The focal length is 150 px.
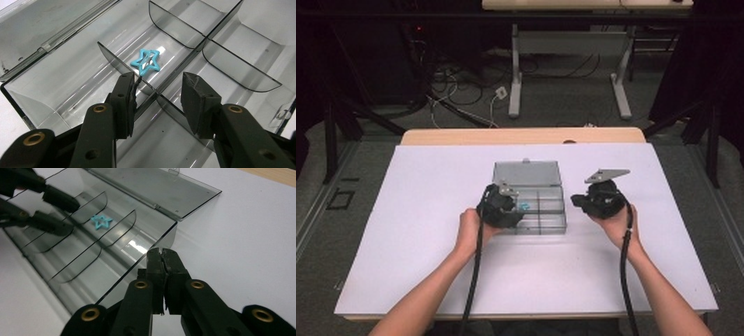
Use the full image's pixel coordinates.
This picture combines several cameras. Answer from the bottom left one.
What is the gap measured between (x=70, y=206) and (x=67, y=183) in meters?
0.057

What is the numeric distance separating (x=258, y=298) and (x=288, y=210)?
0.144 metres

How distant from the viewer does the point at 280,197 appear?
224 mm

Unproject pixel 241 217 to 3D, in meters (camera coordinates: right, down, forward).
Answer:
(0.129, -0.047, 0.209)

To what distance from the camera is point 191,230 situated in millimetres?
202

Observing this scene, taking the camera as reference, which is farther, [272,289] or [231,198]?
[231,198]

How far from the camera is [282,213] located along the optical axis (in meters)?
0.208

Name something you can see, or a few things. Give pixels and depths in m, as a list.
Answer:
- star [101,221]: 0.213 m

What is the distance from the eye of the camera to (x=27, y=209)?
0.202 m

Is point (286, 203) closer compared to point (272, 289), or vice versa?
point (272, 289)

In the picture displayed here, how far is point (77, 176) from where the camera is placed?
9.05 inches

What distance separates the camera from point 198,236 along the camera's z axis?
7.73 inches

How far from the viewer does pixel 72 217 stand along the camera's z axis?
0.675ft

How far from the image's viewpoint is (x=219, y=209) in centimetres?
21.9

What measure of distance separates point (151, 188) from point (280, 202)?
193mm

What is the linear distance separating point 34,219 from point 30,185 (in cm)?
5.0

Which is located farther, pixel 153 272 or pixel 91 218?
pixel 91 218

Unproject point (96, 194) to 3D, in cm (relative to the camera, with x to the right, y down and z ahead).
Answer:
(-8.3, -9.4, 24.7)
